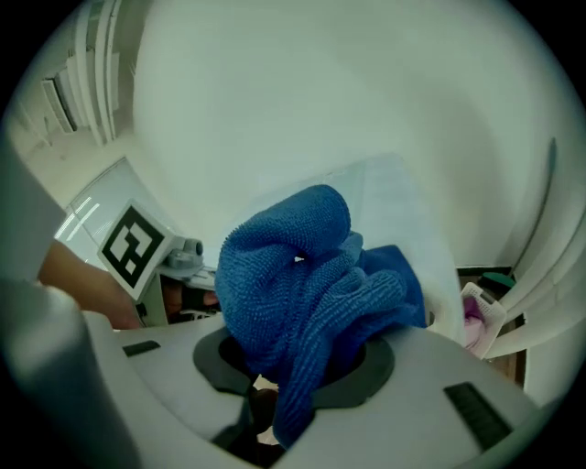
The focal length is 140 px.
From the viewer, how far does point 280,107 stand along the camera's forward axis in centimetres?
44.5

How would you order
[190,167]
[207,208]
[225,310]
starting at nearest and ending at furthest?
1. [225,310]
2. [190,167]
3. [207,208]

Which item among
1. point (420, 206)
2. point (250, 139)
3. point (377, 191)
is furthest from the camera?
point (250, 139)

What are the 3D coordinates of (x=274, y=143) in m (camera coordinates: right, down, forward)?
(-0.094, -0.420, 0.573)

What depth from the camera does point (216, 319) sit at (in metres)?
0.07

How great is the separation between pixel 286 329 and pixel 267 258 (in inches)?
1.52

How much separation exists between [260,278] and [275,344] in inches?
1.49

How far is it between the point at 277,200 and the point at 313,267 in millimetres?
531

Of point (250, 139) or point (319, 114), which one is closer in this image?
point (319, 114)

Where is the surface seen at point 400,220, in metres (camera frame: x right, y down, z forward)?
(0.164, -0.021, 0.183)

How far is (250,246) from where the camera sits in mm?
69

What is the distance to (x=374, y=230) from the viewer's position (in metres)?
0.20

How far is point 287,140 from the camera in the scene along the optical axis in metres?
0.54

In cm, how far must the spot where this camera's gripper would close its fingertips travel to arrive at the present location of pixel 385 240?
15.7

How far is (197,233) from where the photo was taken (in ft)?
4.45

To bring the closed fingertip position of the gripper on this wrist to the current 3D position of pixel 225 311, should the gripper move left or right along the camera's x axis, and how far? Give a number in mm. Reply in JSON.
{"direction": "left", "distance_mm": 27}

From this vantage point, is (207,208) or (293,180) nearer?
(293,180)

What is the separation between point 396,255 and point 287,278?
14.8 centimetres

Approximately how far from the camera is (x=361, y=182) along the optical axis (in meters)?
0.34

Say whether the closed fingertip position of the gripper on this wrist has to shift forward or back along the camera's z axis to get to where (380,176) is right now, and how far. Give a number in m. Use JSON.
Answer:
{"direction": "forward", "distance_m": 0.206}

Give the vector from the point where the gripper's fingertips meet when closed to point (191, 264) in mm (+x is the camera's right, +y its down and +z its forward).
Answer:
(-100, -21, 17)

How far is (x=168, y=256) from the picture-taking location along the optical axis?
99 millimetres

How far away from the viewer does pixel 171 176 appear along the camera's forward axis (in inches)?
43.27

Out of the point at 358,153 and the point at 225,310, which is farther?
the point at 358,153

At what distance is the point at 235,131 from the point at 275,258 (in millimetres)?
811

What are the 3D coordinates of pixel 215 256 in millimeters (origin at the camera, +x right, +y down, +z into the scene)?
(-325, 92, 523)

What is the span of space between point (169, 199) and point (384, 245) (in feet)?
6.34
